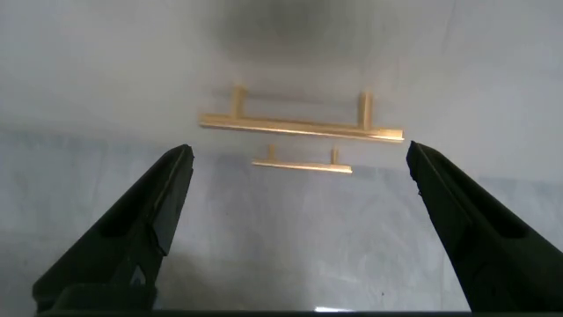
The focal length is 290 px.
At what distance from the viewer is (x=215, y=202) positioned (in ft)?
2.12

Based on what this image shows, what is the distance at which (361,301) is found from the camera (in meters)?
0.61

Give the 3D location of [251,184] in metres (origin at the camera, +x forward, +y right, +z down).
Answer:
(0.644, -0.065, 0.059)

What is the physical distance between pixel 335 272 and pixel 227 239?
0.24m

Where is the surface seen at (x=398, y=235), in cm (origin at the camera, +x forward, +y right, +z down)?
(60.8, 25.0, 16.4)

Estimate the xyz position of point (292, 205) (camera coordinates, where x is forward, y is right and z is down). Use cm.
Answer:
(63.1, 2.7, 10.4)

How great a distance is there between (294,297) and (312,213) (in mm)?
184

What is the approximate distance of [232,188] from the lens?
25.41 inches

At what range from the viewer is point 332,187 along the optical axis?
0.63 meters

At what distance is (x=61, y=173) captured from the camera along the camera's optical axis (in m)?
0.69

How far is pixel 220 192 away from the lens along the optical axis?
647mm

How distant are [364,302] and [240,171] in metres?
0.39

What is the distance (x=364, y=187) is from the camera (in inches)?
24.50

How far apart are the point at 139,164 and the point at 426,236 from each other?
2.165ft

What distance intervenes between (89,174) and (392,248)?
714mm

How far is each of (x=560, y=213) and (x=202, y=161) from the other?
764mm

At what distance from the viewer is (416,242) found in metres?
0.60

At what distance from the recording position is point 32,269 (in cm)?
66.1
